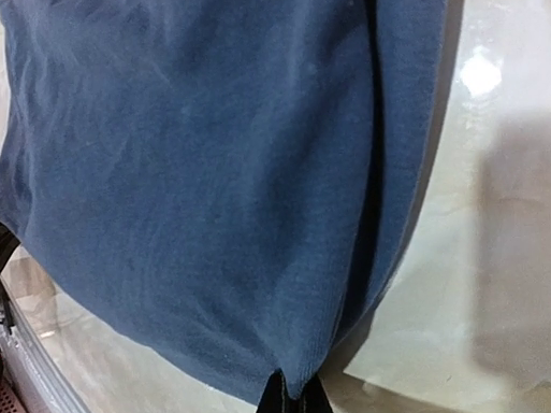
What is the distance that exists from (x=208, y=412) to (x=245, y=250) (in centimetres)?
8.9

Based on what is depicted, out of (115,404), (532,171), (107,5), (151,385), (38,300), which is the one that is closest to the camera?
(532,171)

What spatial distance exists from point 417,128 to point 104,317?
144mm

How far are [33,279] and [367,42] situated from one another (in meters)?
0.322

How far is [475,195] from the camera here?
0.067 m

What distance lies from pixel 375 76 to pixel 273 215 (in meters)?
0.039

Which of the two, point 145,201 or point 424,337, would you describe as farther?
point 145,201

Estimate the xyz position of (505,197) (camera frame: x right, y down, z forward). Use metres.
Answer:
(0.046, -0.002, 0.063)

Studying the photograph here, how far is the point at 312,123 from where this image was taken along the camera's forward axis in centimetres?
7.6

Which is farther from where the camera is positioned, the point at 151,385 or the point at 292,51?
the point at 151,385

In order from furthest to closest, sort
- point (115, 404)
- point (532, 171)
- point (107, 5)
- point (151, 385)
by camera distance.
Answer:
point (115, 404) > point (151, 385) > point (107, 5) > point (532, 171)

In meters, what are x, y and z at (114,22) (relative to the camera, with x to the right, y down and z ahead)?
(-0.059, -0.067, 0.113)

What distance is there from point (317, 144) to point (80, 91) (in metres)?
0.112

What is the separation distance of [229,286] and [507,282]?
6.9 cm

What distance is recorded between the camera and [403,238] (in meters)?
0.078

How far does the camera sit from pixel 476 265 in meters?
0.068

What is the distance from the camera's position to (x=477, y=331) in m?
0.069

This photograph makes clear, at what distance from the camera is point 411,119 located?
71mm

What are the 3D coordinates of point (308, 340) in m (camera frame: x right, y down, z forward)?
(0.008, 0.032, 0.084)

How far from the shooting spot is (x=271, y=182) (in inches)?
3.24

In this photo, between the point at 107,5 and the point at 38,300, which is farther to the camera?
the point at 38,300

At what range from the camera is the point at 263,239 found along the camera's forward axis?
88 millimetres

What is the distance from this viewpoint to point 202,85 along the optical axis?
9.5cm
